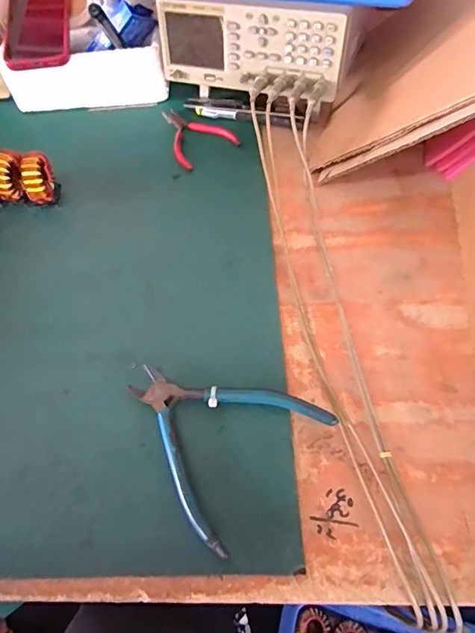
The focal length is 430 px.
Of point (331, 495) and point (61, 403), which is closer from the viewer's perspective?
point (331, 495)

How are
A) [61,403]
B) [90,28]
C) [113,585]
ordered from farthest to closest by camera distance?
[90,28] > [61,403] > [113,585]

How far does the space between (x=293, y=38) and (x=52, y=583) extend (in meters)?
0.522

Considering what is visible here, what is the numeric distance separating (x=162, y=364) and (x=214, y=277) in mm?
103

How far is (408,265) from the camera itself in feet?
1.349

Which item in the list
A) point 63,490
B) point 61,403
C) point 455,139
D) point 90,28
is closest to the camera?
point 63,490

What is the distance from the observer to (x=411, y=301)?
387mm

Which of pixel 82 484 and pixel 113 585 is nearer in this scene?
pixel 113 585

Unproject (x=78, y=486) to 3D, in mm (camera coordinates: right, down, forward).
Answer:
(-115, 123, 309)

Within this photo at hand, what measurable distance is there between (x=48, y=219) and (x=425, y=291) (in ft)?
1.301

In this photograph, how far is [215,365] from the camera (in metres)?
0.363

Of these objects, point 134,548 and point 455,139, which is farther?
point 455,139

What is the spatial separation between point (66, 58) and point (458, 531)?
0.635m

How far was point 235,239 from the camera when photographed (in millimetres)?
443

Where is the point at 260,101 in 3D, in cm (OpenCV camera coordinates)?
(2.5, -23.4, 46.4)

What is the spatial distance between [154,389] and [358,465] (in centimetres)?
16.4

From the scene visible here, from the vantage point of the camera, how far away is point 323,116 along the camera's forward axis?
53.7 cm

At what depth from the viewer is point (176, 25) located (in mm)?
475

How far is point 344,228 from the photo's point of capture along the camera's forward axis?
17.34 inches

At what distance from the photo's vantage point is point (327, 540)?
28.4cm

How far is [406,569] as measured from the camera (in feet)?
0.890

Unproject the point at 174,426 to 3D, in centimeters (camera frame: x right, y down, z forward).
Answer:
(-4.8, 8.3, 32.3)

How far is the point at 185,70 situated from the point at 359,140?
226 mm
